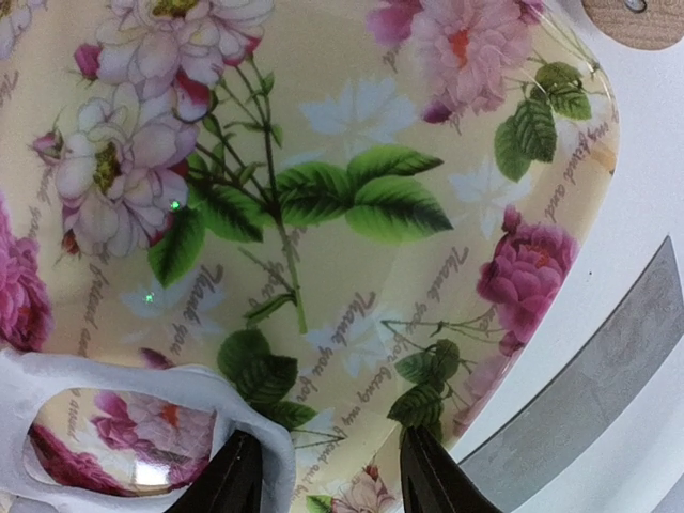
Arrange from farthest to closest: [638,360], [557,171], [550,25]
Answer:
1. [638,360]
2. [557,171]
3. [550,25]

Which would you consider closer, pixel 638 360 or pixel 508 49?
pixel 508 49

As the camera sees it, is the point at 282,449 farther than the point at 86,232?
Yes

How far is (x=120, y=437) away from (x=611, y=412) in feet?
0.666

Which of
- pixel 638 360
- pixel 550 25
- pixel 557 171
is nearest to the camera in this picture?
pixel 550 25

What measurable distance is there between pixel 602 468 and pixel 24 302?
0.274 m

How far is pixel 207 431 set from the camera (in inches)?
3.55

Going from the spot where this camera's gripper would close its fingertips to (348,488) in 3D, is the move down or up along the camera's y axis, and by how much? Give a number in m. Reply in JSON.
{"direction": "down", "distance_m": 0.027}

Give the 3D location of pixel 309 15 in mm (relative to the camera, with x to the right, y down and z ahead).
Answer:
(-5, -51, 66)

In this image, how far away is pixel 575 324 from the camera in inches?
4.23

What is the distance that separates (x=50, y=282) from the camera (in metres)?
0.072

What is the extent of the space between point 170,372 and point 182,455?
0.032 meters

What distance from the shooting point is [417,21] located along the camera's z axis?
7.0cm

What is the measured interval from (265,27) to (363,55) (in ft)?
0.071

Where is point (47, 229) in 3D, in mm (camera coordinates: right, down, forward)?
(-67, -7, 68)

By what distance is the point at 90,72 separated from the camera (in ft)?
0.200

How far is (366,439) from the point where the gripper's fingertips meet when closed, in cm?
1.2

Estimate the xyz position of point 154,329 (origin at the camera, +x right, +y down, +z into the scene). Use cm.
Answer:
(-4.3, 1.7, 8.0)

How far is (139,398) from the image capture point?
0.276ft

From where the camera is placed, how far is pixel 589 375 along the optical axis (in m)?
0.118

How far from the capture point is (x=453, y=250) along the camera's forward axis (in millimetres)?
88

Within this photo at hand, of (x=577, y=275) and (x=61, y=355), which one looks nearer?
(x=61, y=355)

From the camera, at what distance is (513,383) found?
0.360 feet

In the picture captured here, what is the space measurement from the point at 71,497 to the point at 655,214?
0.782ft

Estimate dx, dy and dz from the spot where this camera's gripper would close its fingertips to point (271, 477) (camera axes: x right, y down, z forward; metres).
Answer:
(-0.021, 0.014, 0.001)

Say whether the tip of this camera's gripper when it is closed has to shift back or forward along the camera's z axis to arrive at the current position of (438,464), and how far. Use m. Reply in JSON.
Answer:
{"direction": "back", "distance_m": 0.023}
